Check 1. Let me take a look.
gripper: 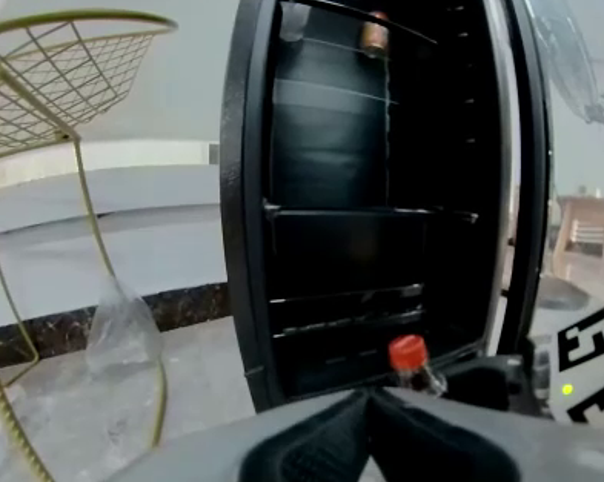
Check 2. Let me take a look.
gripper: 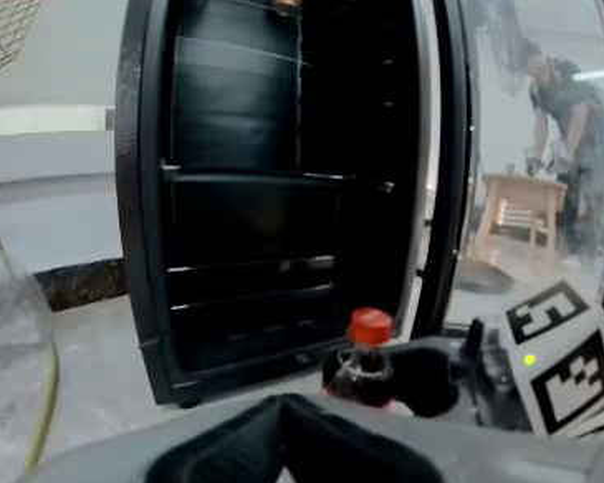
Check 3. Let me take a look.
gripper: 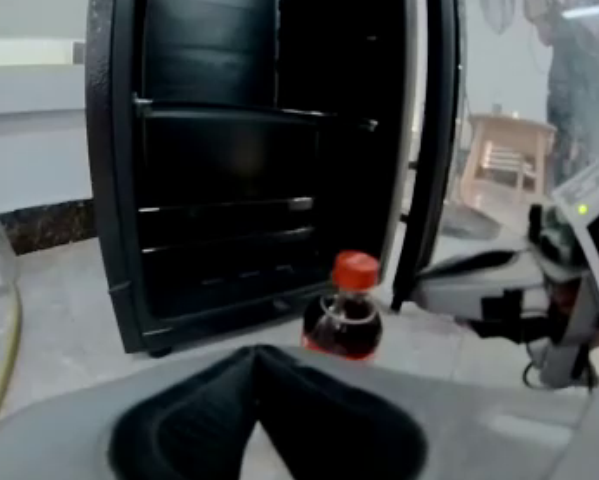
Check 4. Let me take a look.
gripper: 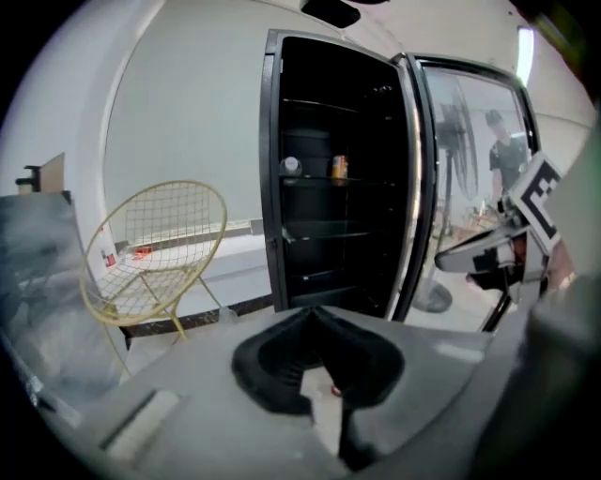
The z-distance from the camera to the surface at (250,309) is 741 mm.
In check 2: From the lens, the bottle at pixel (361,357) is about 161 mm away.
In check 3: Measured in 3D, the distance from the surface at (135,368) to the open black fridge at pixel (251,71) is 559 mm.
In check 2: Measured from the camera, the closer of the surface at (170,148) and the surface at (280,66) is the surface at (170,148).
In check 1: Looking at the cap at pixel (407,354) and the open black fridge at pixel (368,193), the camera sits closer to the cap.
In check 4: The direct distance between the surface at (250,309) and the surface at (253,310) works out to 19 mm.
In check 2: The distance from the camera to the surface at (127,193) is 168 mm.
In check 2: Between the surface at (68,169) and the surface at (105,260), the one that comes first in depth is the surface at (68,169).
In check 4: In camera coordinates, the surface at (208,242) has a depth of 758 mm.
